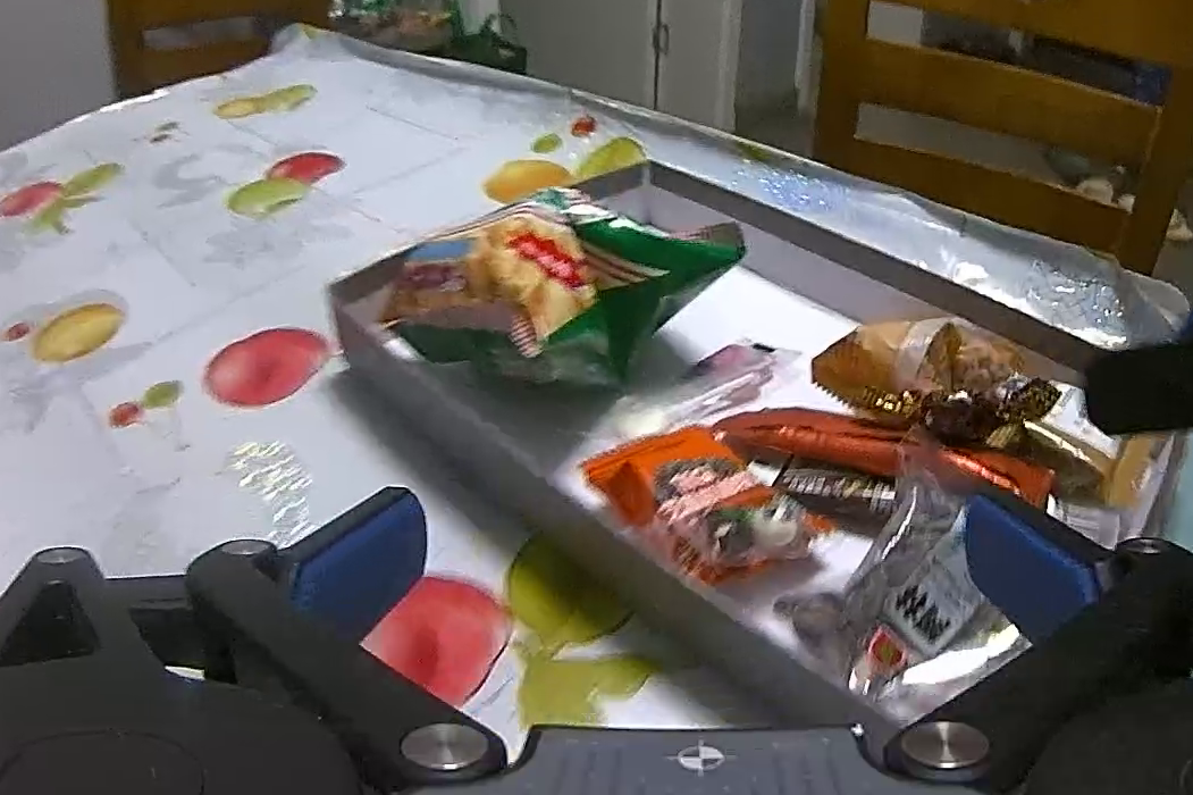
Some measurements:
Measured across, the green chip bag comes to 110 millimetres.
